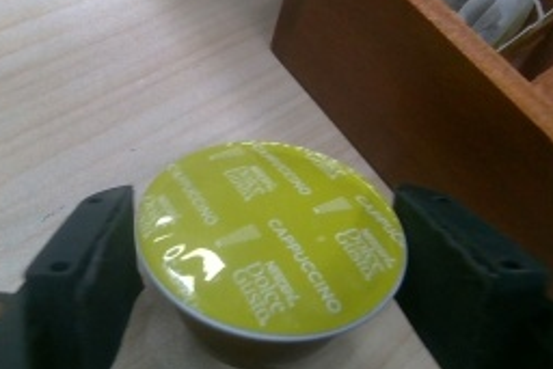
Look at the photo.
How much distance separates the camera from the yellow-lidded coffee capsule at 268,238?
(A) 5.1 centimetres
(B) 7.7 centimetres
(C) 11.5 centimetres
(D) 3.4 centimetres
(B)
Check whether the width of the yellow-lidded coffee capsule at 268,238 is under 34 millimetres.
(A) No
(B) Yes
(A)
